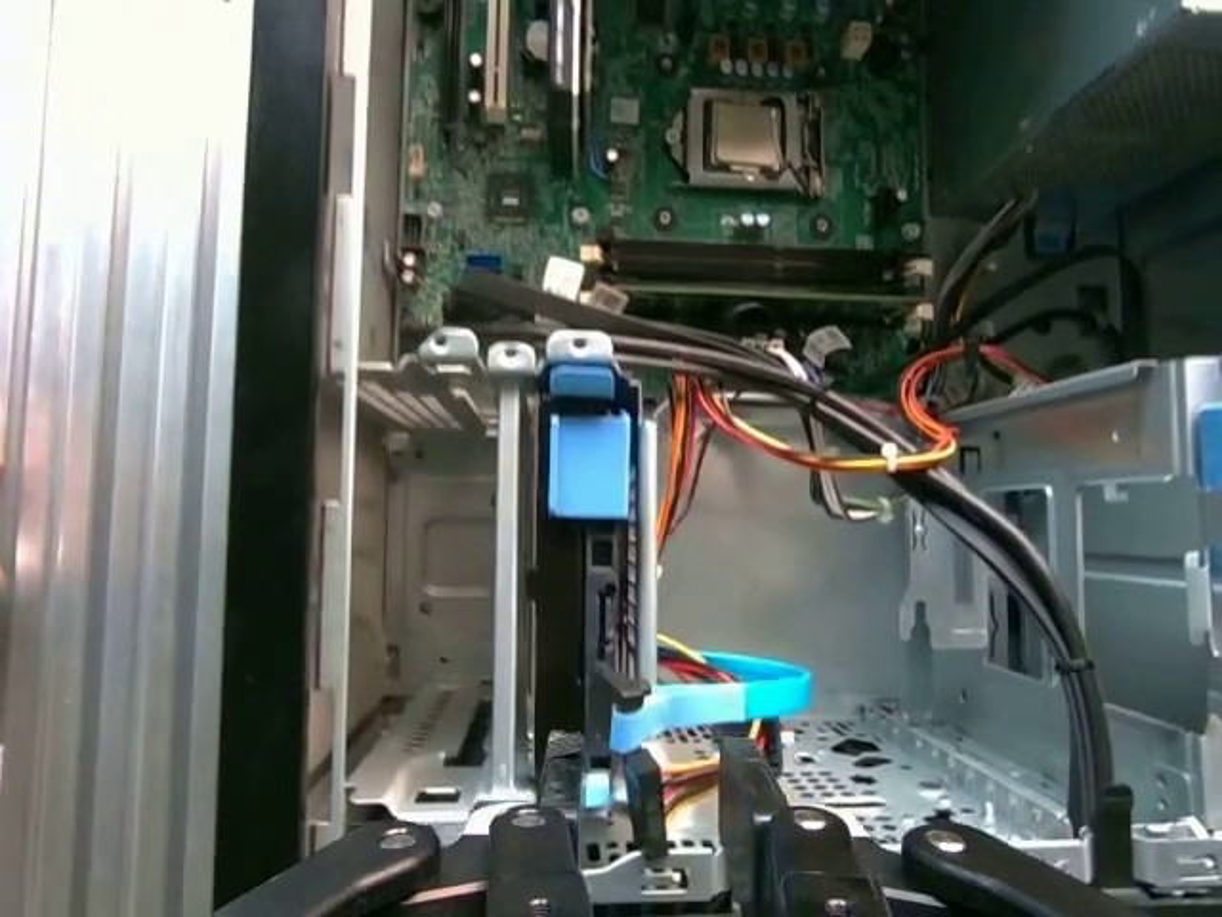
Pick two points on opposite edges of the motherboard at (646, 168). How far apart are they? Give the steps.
Actual size: about 25.1 cm
Edge pixels: (403, 168), (923, 168)
Apparent size = 923 - 403 = 520 px
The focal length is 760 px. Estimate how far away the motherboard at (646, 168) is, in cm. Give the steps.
Distance = focal length * actual size / apparent size = 760 * 25.1 / 520 = 36.7 cm
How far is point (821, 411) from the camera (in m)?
0.293
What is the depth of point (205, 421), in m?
0.355
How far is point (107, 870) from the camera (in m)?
0.337
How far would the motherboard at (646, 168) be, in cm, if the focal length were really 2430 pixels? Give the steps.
Distance = focal length * actual size / apparent size = 2430 * 25.1 / 520 = 117.3 cm
